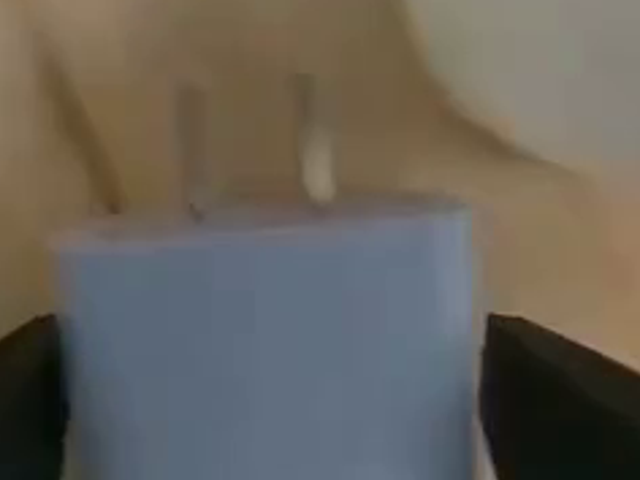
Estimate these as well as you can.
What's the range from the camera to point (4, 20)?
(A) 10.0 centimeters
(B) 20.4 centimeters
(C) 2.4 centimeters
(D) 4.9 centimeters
(A) 10.0 centimeters
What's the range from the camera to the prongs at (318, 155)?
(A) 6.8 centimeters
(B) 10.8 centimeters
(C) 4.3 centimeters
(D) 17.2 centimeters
(B) 10.8 centimeters
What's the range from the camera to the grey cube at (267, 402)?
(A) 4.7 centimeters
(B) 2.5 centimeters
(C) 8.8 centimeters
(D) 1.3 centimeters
(C) 8.8 centimeters
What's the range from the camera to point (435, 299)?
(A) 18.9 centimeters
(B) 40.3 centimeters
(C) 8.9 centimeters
(C) 8.9 centimeters
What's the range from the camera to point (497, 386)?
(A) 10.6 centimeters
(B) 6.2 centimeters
(A) 10.6 centimeters
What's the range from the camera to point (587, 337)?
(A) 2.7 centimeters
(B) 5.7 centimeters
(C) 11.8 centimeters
(C) 11.8 centimeters
